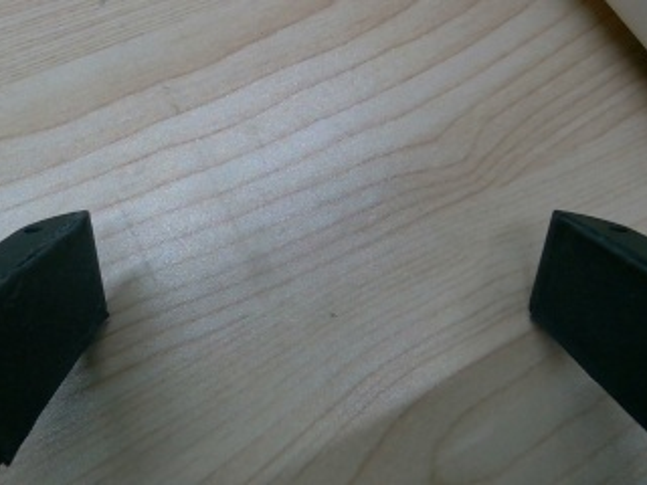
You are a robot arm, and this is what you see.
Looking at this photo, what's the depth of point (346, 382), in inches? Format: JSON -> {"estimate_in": 3.6}
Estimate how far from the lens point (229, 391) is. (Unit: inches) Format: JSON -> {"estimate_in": 3.5}
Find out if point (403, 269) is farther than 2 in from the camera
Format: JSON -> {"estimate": true}
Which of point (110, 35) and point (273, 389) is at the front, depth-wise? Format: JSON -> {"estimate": "point (273, 389)"}
